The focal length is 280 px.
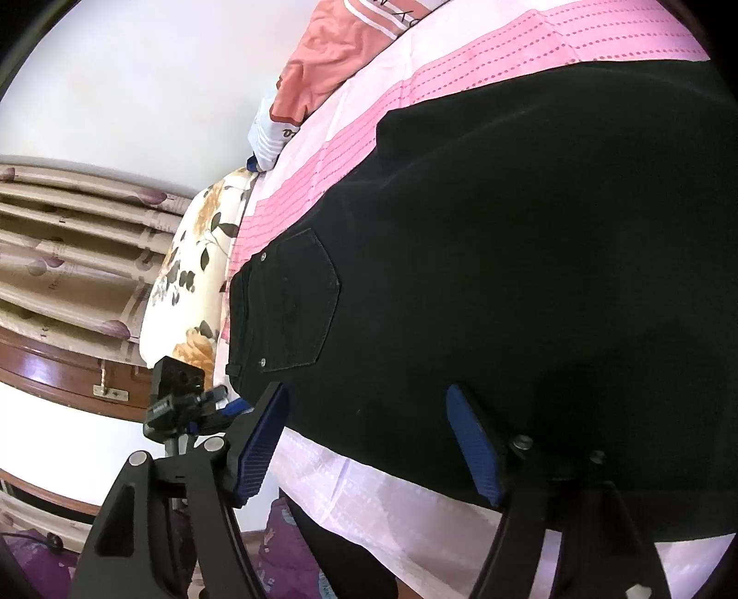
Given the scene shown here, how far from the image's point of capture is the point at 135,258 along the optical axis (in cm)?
78.9

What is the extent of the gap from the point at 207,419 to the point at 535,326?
15.64 inches

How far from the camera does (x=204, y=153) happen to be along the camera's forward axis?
71.0 centimetres

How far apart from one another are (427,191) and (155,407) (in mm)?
362

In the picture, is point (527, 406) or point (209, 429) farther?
point (209, 429)

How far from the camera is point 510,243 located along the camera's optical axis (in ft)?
0.34

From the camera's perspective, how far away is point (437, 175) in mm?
128

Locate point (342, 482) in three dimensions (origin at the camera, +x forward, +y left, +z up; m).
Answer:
(0.161, 0.016, -0.109)

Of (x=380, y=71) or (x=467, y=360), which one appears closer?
(x=467, y=360)

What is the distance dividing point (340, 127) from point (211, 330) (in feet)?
1.73

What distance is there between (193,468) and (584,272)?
13.7 centimetres

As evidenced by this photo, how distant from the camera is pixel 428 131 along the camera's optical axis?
0.15m

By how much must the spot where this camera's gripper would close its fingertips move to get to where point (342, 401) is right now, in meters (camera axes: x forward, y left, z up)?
(0.042, 0.017, -0.018)

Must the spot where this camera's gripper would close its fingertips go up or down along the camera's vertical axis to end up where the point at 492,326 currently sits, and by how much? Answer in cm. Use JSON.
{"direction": "up", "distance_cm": 3.1}

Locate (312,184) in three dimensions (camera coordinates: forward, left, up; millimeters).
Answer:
(319, 67, 159)

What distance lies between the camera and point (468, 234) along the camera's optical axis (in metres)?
0.12

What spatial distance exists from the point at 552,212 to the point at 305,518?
28.7 centimetres

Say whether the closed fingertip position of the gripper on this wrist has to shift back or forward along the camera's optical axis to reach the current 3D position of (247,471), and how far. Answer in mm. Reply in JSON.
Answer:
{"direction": "back", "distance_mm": 64}

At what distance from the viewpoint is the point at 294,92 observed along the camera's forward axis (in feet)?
1.26

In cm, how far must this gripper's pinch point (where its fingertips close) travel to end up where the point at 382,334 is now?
3.5

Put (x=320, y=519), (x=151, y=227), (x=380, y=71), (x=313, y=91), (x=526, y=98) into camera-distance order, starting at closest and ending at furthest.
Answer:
(x=526, y=98)
(x=320, y=519)
(x=380, y=71)
(x=313, y=91)
(x=151, y=227)

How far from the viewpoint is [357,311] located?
0.573ft

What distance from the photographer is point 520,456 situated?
0.06 meters

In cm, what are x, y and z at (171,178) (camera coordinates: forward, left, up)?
(81.5, 76.0, 52.4)

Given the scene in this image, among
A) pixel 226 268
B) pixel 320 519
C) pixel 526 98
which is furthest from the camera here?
pixel 226 268

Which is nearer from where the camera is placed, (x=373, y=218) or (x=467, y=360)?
(x=467, y=360)

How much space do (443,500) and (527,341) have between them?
79mm
